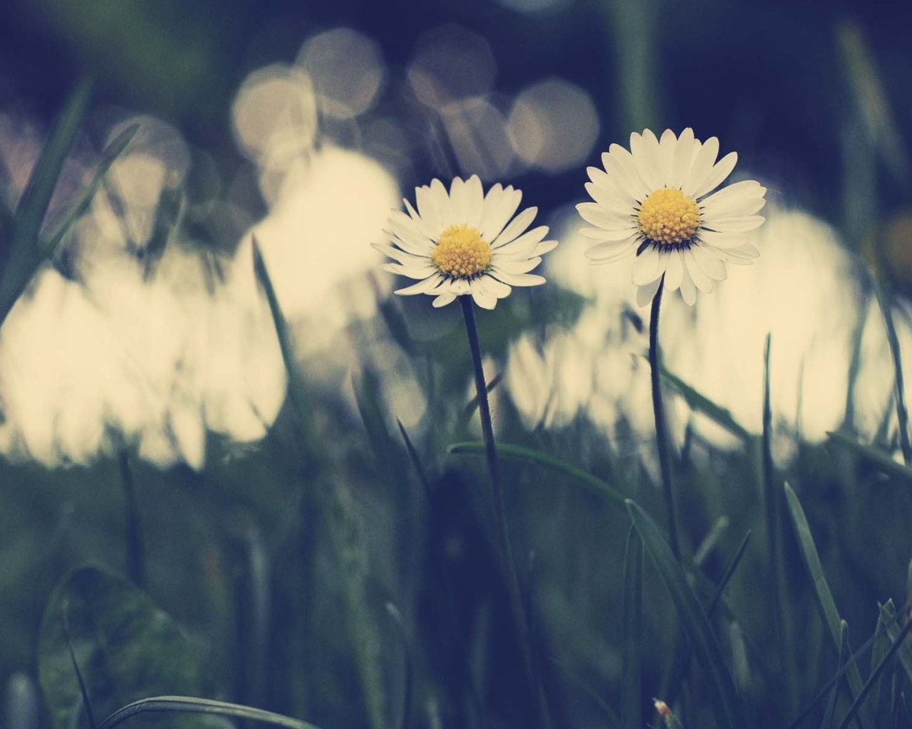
Tell me the distance between the yellow pollen disc at pixel column 668, row 216 and the thin green leaf at pixel column 777, row 539. Say it as you would aloud.
two inches
